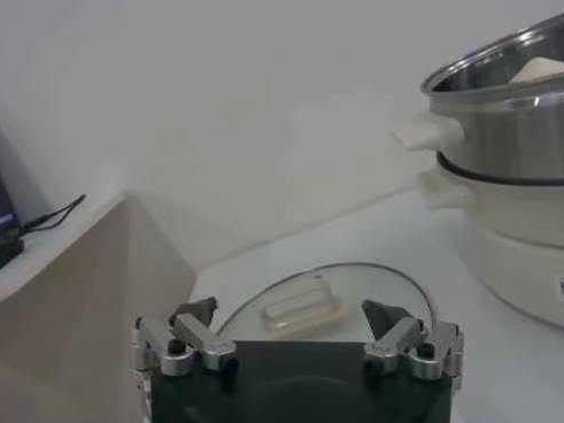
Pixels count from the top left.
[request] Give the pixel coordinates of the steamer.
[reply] (550, 127)
